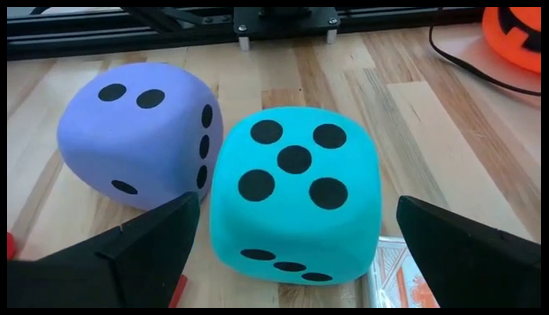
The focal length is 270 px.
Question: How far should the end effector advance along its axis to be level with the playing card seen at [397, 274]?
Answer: 2.6 cm

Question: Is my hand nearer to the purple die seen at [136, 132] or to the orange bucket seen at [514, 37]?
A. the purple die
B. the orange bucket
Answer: A. the purple die

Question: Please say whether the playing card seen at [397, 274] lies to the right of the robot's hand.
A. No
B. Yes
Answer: B. Yes

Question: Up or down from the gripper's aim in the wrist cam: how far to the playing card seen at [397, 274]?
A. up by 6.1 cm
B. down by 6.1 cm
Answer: B. down by 6.1 cm

